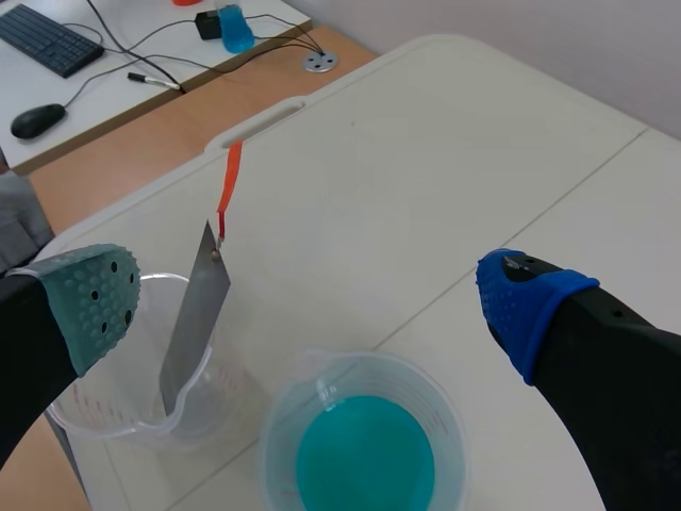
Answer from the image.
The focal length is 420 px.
> The mouse: how wide?
1.9 inches
> Given the blue solution and the mouse, return the one farther from the camera.
the mouse
> Could you tell me how long the mouse is in the real world?
4.0 inches
